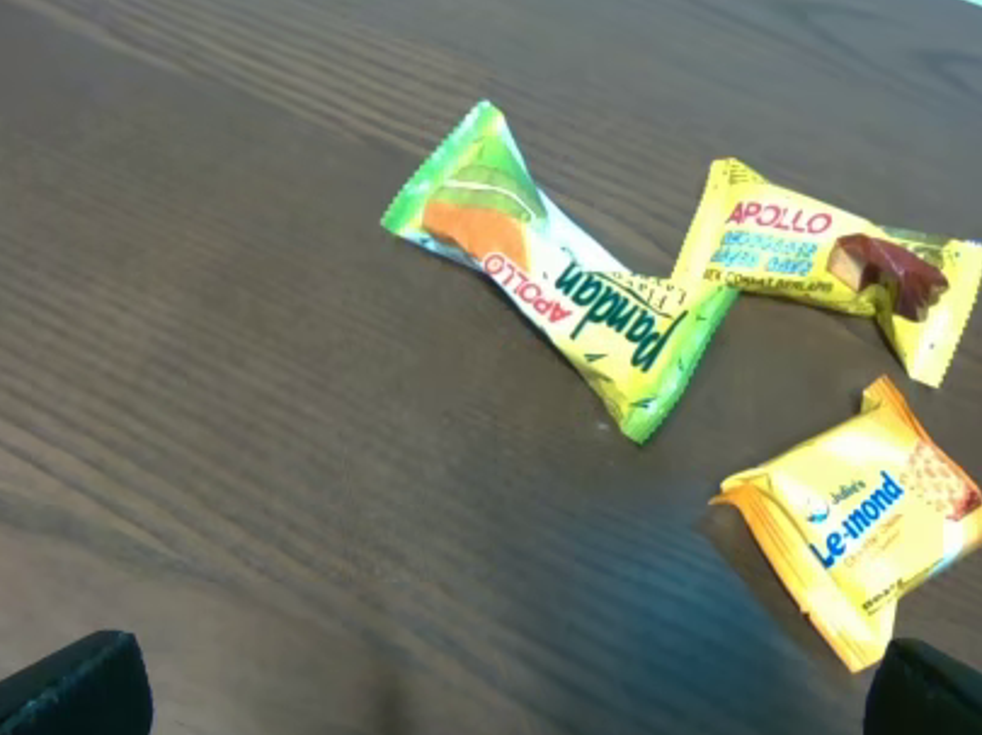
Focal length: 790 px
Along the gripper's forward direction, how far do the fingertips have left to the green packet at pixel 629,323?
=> 6.1 in
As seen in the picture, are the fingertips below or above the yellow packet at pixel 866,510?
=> Below
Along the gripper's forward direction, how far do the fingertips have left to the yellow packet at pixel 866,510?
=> 4.4 in
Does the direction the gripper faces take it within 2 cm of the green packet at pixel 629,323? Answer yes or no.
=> No
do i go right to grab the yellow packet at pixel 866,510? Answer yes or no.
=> Yes
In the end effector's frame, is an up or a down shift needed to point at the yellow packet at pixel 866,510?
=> Down
